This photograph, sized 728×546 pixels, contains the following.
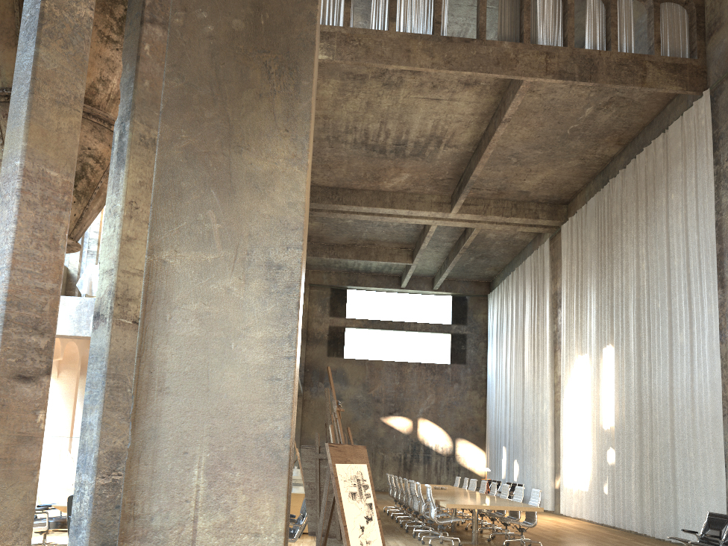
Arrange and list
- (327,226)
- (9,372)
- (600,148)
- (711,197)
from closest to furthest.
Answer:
(9,372), (711,197), (600,148), (327,226)

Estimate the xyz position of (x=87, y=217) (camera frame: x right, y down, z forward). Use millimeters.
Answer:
(-3114, -613, 7555)

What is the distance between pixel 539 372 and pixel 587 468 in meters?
4.75

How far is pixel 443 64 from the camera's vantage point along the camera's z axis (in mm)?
13090

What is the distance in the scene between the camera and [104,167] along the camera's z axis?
7.48 metres

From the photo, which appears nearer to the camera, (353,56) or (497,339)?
(353,56)

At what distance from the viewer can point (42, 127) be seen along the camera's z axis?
411 cm

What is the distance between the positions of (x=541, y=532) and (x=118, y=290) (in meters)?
11.1

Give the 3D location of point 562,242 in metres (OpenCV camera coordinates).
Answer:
(6.02, -0.90, 20.16)

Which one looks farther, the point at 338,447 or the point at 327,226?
the point at 327,226

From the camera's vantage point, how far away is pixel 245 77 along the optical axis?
16.7 ft

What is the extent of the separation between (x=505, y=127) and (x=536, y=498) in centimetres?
823

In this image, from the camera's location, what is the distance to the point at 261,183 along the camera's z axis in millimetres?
4860

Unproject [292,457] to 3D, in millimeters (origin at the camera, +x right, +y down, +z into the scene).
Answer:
(-533, 1373, 4766)

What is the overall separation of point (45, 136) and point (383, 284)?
25007 millimetres

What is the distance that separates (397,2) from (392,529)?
34.5ft

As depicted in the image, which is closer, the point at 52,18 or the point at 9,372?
the point at 9,372

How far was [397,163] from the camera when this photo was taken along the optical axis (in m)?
18.4

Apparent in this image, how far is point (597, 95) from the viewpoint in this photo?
579 inches

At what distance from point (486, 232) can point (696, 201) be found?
10.5 meters

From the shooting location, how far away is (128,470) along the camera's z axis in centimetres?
425

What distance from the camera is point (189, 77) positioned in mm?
5042

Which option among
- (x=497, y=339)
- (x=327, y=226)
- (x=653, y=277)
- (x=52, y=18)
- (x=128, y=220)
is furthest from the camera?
(x=497, y=339)
